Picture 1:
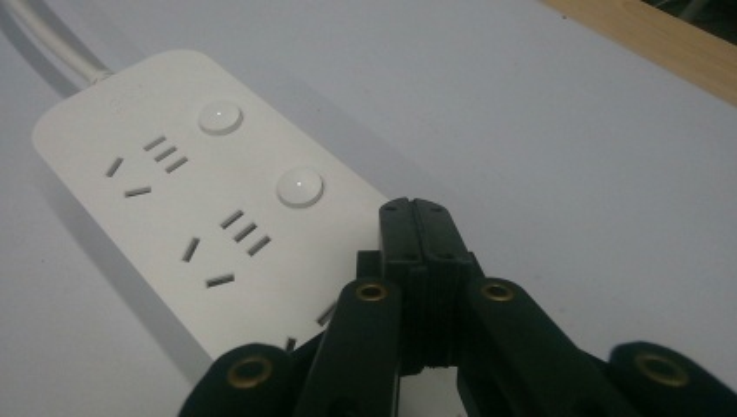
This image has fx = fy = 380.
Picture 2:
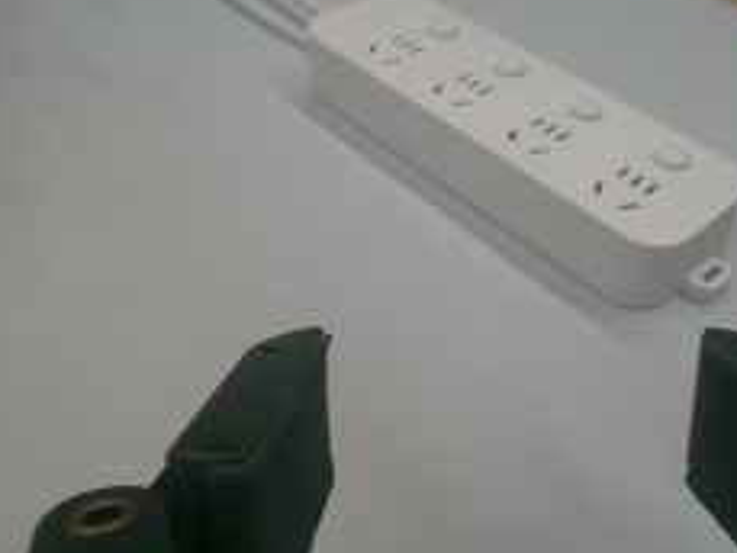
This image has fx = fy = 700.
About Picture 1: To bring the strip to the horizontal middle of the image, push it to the right.
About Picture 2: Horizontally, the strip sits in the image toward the right.
